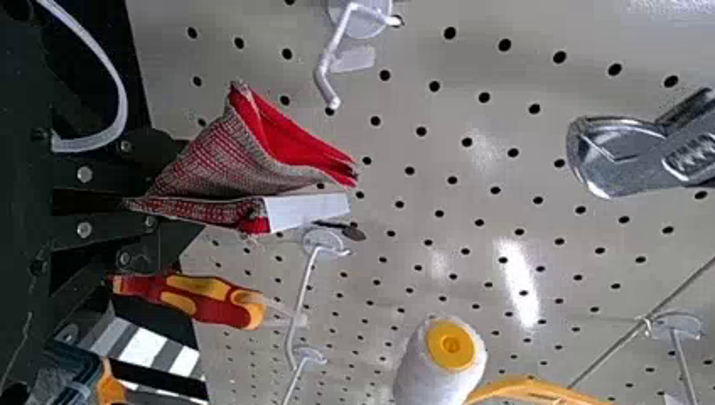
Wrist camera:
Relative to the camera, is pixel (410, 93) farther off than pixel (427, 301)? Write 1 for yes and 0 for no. 0
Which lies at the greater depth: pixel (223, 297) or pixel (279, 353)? pixel (279, 353)
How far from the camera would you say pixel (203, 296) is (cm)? roughly 24.0 centimetres
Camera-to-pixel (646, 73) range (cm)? roughly 19.0 centimetres
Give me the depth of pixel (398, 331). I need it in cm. roughly 36.0 centimetres
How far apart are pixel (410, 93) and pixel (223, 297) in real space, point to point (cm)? roughly 17.8 centimetres
